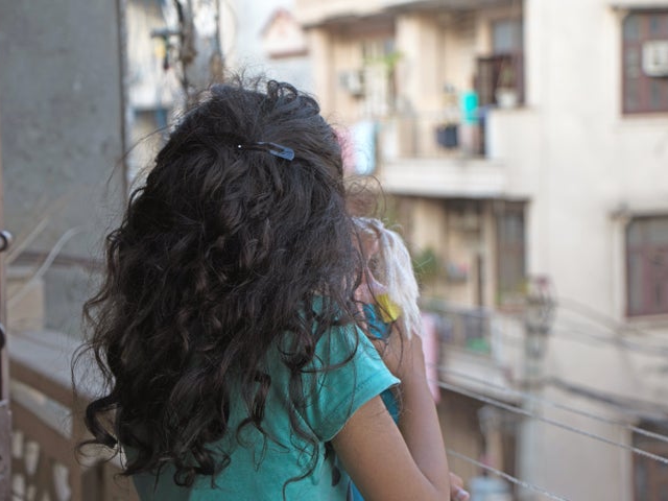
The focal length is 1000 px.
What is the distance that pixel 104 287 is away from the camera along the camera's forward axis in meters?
1.44

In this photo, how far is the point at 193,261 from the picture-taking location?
124 cm

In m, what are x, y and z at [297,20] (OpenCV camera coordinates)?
(-0.55, -3.53, 15.27)

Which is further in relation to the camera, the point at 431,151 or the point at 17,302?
the point at 431,151

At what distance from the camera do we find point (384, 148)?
13828 millimetres

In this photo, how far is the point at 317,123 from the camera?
4.42 feet

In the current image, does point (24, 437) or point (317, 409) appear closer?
point (317, 409)

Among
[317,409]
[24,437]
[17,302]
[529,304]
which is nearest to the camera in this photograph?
[317,409]

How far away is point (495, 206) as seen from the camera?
12982mm

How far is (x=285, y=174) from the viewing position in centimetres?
127

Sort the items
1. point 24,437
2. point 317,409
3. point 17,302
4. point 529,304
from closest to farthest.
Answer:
point 317,409, point 24,437, point 17,302, point 529,304

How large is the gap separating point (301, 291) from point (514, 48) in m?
12.1

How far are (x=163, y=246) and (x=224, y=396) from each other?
21 centimetres

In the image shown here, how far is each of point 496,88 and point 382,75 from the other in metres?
2.15

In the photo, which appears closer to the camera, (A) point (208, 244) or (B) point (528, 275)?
(A) point (208, 244)

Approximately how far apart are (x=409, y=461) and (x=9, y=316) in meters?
2.53

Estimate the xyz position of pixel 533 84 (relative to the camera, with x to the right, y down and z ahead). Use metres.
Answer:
(2.46, -2.05, 12.22)

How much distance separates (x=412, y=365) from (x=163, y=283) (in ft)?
1.19

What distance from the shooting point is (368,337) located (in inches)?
52.0

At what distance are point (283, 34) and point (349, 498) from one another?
1578 centimetres

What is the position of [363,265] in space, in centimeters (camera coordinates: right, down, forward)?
(4, 2, 135)

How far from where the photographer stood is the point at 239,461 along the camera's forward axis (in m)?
1.23

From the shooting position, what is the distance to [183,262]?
1.25 metres
